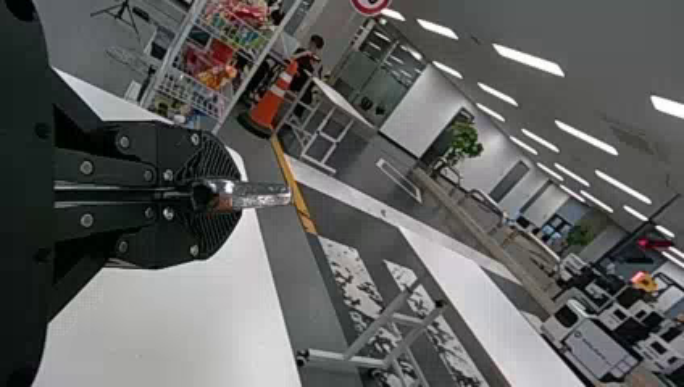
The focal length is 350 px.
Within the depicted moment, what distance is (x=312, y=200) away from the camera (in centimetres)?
305.0

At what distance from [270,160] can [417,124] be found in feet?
13.608

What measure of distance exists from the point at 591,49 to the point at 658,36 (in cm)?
80.7

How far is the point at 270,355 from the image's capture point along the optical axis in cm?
47.5

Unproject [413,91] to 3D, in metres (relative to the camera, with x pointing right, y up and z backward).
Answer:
(1.235, 1.883, -6.530)

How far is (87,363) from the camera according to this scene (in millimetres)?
333

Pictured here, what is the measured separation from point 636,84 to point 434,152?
3641 mm

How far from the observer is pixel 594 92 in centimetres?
421.8

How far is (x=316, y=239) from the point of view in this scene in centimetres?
253.0

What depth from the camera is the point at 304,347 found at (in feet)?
5.228

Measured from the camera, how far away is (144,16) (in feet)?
14.473

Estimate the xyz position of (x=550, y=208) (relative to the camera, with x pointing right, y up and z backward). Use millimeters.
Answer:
(4321, -360, -7405)

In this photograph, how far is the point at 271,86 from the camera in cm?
335.7

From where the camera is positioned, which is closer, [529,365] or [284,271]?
[529,365]

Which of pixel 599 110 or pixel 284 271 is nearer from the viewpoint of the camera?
pixel 284 271

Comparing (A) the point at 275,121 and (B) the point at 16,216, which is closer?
(B) the point at 16,216

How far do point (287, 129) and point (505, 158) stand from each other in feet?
15.903

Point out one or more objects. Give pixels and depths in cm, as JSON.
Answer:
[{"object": "orange traffic cone", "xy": [279, 94], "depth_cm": 339.9}, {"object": "rack", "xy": [171, 54], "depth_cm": 118.0}, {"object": "green plant", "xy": [463, 141], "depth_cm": 677.7}]
